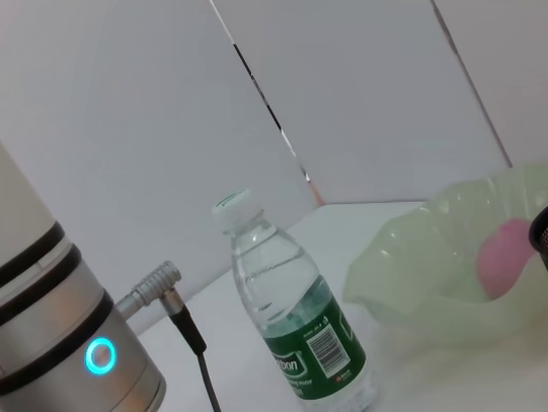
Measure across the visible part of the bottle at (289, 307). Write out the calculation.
Physical size ~ 5.8 cm
Edges: (256, 327), (327, 285)
Size in pixels = sqrt((327 - 256)**2 + (327 - 285)**2) = 82 px
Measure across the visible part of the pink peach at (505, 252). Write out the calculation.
Physical size ~ 6.0 cm
Edges: (483, 287), (527, 220)
Size in pixels = sqrt((527 - 483)**2 + (287 - 220)**2) = 80 px
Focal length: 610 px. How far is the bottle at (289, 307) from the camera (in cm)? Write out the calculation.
Depth = focal length * physical size / size in pixels = 610 * 5.8 / 82 = 43.1 cm
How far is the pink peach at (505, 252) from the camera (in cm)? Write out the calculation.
Depth = focal length * physical size / size in pixels = 610 * 6.0 / 80 = 45.8 cm
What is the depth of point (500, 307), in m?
0.395
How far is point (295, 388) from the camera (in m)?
0.437
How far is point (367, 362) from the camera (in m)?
0.445
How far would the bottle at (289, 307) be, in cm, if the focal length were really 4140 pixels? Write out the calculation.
Depth = focal length * physical size / size in pixels = 4140 * 5.8 / 82 = 292.8 cm
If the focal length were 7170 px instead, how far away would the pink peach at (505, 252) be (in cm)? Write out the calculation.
Depth = focal length * physical size / size in pixels = 7170 * 6.0 / 80 = 537.8 cm
